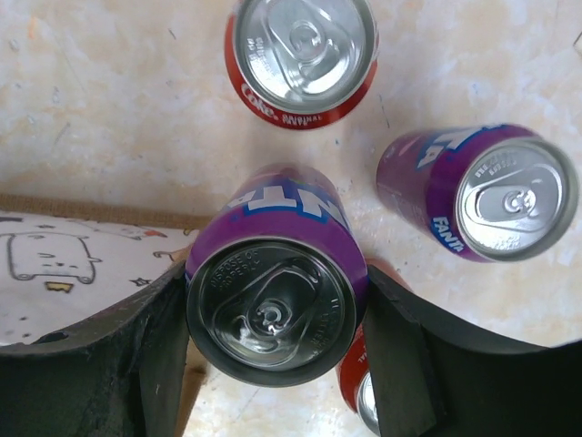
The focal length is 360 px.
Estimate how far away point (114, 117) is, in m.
0.246
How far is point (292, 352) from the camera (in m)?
0.118
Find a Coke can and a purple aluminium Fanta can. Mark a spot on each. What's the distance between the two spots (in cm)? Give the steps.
Coke can: pixel (302, 64), depth ~ 13.6 cm
Purple aluminium Fanta can: pixel (277, 275), depth ~ 11.0 cm
Offset across the image ~ 7.7 cm
Depth offset = 13.6 - 11.0 = 2.6 cm
Straight-line distance = sqrt(offset across the image**2 + depth offset**2) = sqrt(7.7**2 + 2.6**2) = 8.1 cm
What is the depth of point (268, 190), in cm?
13.5
